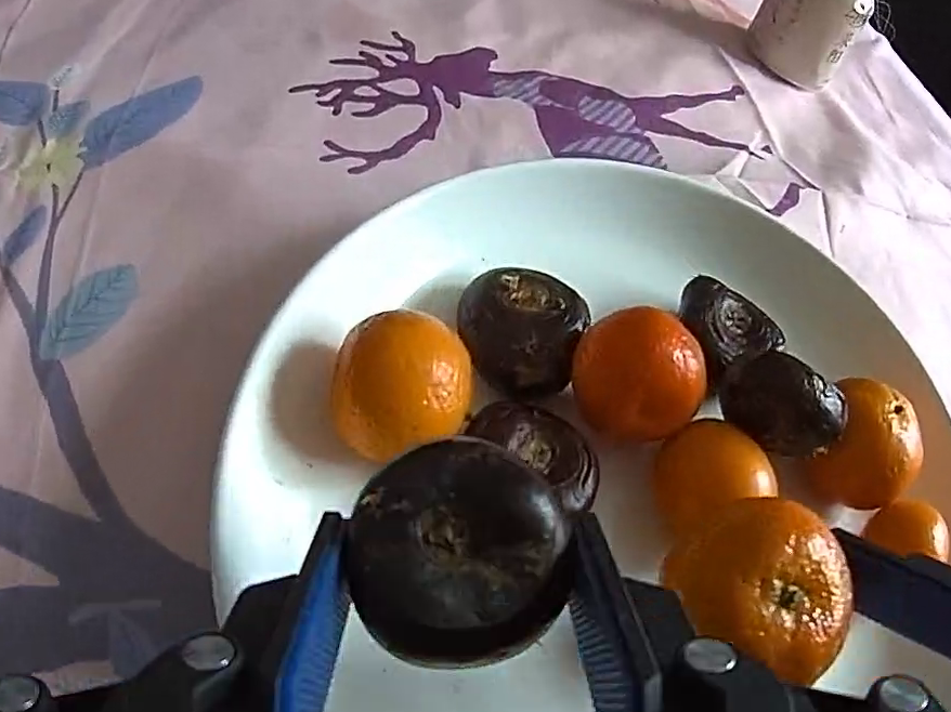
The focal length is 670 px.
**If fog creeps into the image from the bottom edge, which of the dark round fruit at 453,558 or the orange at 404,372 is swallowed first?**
the dark round fruit

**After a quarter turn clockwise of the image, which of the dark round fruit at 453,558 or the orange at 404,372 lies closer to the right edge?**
the orange

